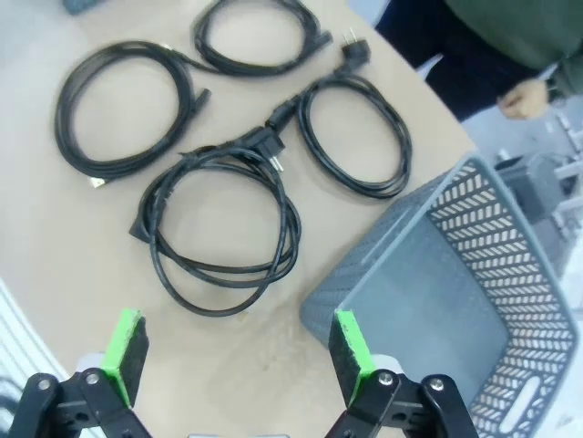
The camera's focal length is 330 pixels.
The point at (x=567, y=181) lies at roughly 179.8 cm from the camera.
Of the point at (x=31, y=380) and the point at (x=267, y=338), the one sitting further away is the point at (x=267, y=338).
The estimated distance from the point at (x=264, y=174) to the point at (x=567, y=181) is 252.3 cm.
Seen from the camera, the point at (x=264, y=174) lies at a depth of 34.4 cm.
